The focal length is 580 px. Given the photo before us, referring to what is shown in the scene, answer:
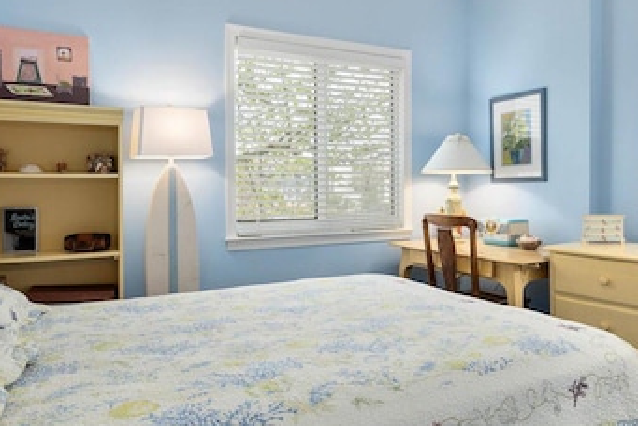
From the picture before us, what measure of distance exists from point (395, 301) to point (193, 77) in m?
2.01

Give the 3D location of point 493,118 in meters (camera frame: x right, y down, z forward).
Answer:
(1.27, -0.69, 4.11)

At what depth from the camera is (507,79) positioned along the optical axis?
156 inches

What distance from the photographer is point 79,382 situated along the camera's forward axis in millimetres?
1385

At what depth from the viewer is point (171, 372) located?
143 centimetres

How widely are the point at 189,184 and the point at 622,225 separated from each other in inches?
97.5

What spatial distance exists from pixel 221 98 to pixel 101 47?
68cm

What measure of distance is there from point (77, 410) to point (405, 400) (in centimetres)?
66

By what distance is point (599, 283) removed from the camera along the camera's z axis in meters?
2.68

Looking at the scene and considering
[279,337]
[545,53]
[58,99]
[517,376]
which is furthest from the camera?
[545,53]

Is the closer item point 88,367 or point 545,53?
point 88,367

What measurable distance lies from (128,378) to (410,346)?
0.71 metres

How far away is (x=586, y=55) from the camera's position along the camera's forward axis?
11.0 ft

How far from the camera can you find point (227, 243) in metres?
3.59

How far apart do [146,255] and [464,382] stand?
234 centimetres

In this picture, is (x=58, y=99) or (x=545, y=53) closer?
(x=58, y=99)

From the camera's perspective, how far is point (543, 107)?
366 cm

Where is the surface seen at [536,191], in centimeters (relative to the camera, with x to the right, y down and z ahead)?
(146, -14, 374)

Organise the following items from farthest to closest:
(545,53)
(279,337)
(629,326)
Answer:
(545,53) > (629,326) > (279,337)

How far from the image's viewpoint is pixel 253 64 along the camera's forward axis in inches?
145

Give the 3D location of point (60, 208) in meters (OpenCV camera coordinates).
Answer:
(-1.33, -0.02, 3.20)

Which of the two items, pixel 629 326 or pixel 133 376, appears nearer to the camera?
pixel 133 376

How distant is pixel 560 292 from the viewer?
289 centimetres
